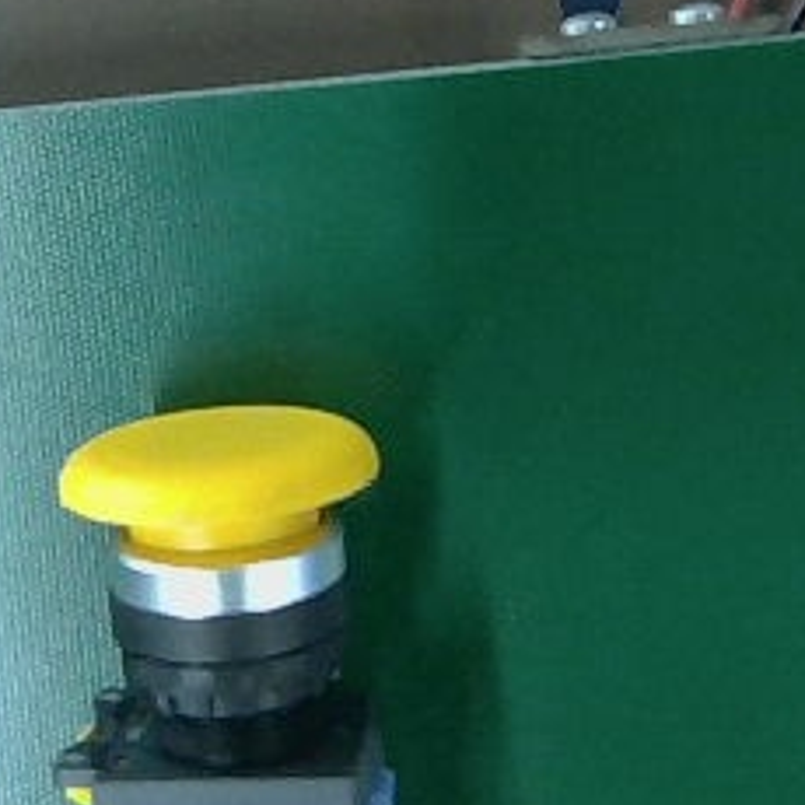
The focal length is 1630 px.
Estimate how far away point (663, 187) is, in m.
0.21
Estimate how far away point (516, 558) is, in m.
0.22
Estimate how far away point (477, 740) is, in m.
0.22
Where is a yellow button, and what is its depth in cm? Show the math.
Position in the image: (239, 481)
Endpoints: (61, 484), (369, 484)
Span in the image = 369 − 61 = 308 px
Actual span ≈ 3.9 cm
Distance from the camera = focal length × actual span ÷ span in the image = 1630 × 3.9 ÷ 308 = 20.6 cm
